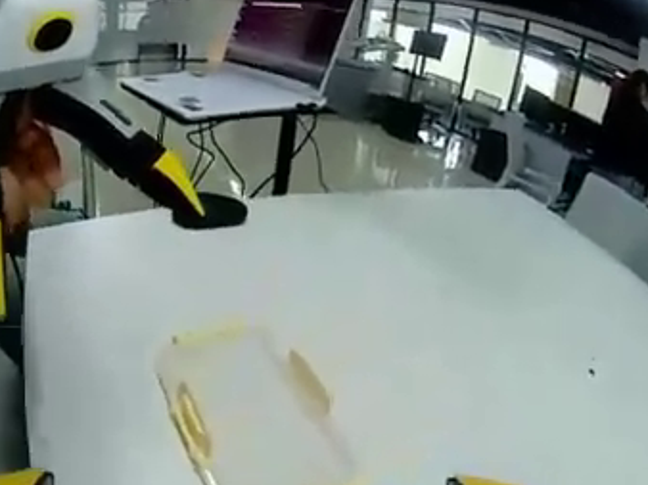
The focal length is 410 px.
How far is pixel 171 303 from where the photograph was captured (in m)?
0.377

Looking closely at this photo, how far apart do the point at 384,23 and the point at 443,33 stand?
3.124ft

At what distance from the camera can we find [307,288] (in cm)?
44.8

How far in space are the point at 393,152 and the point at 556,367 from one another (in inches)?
151.85

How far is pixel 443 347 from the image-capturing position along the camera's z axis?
1.340 feet

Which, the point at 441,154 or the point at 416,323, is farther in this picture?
the point at 441,154

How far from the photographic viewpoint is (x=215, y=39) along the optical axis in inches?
204.88

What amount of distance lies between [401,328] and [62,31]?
398mm

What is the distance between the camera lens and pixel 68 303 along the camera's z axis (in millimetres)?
339

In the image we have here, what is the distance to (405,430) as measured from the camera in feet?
1.004

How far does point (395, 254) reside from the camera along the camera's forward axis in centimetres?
56.3

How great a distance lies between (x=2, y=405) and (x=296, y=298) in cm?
30.7

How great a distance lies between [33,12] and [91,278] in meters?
0.311

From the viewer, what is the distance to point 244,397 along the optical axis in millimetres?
299

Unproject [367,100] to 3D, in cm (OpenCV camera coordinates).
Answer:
(64.4, -192.8, 528.1)

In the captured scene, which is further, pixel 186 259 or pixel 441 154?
pixel 441 154

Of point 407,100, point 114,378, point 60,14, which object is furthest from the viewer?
point 407,100

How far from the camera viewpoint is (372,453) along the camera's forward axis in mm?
280

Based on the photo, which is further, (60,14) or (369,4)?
(369,4)

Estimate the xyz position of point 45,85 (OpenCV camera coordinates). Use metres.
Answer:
(-0.162, -0.102, 0.189)

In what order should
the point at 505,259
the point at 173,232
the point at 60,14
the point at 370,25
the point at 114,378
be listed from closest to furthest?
1. the point at 60,14
2. the point at 114,378
3. the point at 173,232
4. the point at 505,259
5. the point at 370,25

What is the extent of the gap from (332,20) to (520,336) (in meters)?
0.572

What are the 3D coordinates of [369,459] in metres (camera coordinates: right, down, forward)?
(0.041, 0.162, 0.274)
